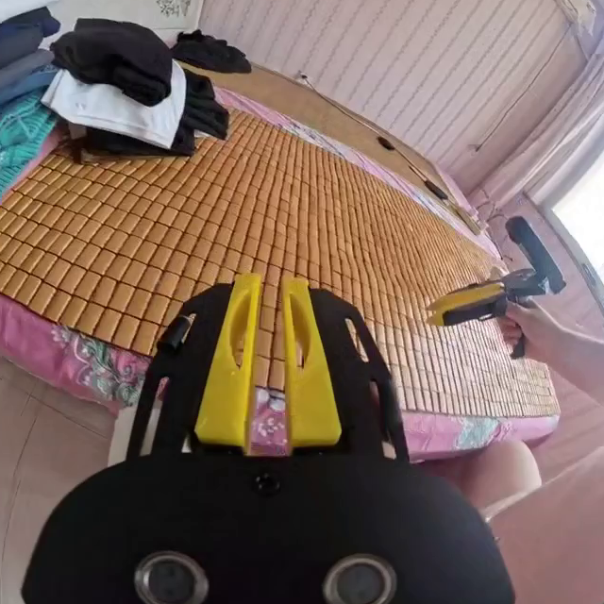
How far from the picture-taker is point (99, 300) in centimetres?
25.8

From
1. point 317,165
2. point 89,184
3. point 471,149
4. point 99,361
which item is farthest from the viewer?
point 471,149

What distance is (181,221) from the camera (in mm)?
375

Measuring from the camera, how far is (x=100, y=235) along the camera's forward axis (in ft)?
0.966

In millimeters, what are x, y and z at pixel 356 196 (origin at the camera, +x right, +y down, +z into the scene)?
(162, -301, 723)

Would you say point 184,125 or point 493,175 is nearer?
point 184,125

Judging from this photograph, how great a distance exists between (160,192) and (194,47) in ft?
3.893

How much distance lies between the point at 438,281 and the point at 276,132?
0.674 m

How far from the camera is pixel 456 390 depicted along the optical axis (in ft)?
1.588

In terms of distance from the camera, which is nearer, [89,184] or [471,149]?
[89,184]

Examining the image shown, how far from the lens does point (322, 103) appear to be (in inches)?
50.55

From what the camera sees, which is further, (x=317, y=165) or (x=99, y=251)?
(x=317, y=165)

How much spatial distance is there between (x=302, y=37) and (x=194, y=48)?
31.54 inches

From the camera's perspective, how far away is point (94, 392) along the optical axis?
244mm

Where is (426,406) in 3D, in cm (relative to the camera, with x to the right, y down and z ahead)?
(21.4, 18.1, 41.6)

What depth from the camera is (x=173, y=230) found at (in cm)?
36.0

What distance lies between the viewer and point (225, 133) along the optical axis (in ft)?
1.564

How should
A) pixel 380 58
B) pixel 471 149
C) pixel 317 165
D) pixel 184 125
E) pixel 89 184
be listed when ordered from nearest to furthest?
pixel 89 184
pixel 184 125
pixel 317 165
pixel 380 58
pixel 471 149

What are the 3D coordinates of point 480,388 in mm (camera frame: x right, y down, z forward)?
(426, 212, 540)

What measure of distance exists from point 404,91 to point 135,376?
215.0 cm

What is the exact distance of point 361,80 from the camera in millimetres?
1402

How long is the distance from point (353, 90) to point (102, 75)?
182.4cm

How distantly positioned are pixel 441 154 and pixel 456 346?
1915 millimetres
